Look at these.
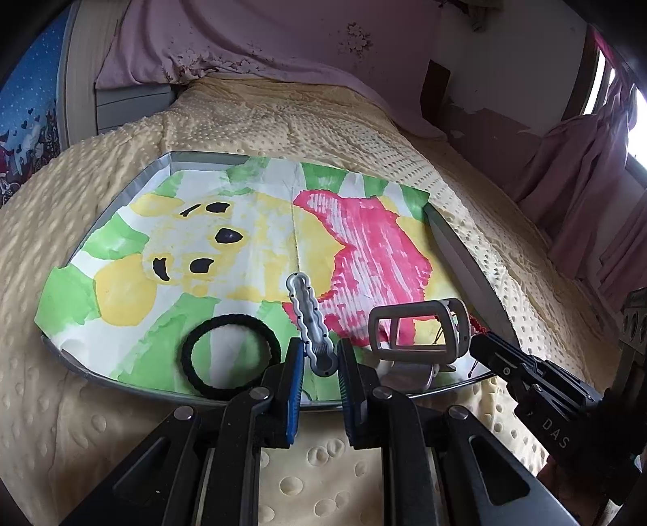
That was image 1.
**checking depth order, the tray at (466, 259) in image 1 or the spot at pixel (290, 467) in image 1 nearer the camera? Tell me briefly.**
That's the spot at pixel (290, 467) in image 1.

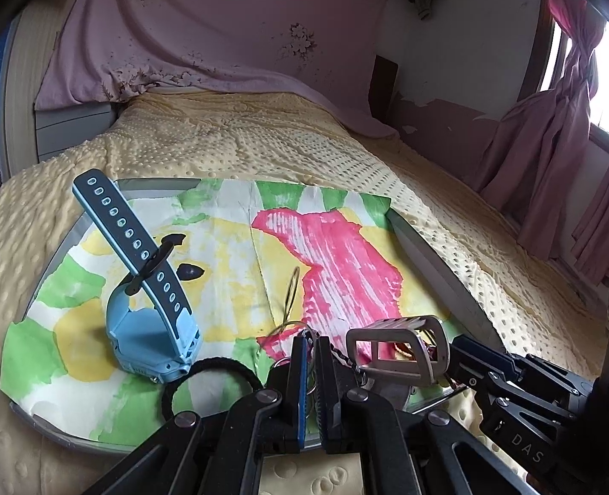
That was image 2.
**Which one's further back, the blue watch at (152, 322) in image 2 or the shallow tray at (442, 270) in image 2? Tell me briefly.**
The farther one is the shallow tray.

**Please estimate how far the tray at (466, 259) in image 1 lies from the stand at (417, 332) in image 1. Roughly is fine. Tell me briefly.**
Roughly 0.13 m in a straight line.

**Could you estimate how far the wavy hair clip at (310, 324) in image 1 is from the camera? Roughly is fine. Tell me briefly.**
Around 0.12 m.

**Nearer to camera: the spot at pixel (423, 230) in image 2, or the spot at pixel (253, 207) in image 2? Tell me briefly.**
The spot at pixel (253, 207) in image 2 is closer to the camera.

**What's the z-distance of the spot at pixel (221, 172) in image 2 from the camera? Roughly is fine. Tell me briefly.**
Its depth is about 0.35 m.

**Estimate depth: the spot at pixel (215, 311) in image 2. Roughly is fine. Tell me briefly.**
It's 0.17 m away.

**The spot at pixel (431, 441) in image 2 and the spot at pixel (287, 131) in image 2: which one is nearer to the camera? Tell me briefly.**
Closer: the spot at pixel (431, 441) in image 2

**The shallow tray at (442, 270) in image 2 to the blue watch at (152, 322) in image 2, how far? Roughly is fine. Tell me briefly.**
Straight line: 0.27 m.

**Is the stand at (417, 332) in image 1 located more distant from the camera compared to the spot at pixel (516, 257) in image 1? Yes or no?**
no

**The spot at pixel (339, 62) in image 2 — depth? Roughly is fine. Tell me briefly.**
It's about 1.21 m away.

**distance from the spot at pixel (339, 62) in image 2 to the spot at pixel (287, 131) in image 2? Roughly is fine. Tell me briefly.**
0.91 m

